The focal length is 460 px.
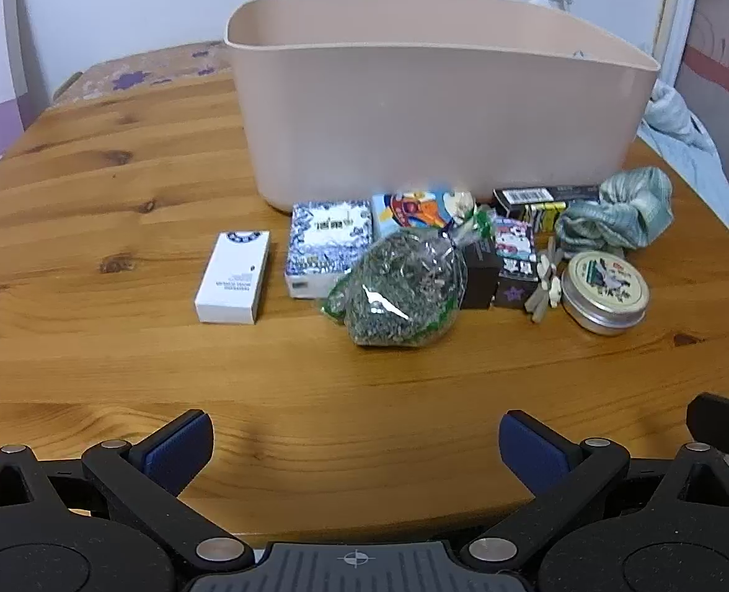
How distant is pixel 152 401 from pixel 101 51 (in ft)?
2.38

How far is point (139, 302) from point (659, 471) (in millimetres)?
260

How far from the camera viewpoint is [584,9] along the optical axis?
0.67m

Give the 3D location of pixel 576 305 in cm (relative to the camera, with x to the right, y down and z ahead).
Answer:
(11.6, 0.5, 23.4)

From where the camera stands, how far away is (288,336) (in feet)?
0.77

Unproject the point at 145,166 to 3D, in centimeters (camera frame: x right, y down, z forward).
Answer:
(-19.0, -11.4, 36.0)

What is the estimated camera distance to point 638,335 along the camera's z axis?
9.28 inches

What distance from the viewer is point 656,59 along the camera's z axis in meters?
0.72

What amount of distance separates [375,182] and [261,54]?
0.11 metres

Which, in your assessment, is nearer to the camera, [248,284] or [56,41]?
[248,284]

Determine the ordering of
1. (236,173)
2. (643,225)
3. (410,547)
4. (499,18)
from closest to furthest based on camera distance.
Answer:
(410,547) < (643,225) < (236,173) < (499,18)

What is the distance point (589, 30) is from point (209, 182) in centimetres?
35.5

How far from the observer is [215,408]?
203 mm

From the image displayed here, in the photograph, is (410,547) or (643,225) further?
(643,225)

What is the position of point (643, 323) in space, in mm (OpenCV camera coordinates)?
(167, 16, 241)

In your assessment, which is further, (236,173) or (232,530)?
(236,173)

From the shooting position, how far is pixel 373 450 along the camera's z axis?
0.19m

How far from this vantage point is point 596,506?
0.241 feet

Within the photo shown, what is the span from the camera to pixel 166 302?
0.25 meters

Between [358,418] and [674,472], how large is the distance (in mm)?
145

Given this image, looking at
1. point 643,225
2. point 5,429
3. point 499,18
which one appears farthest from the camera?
point 499,18

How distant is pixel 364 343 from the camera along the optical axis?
0.21 m

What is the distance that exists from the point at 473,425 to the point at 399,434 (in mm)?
34
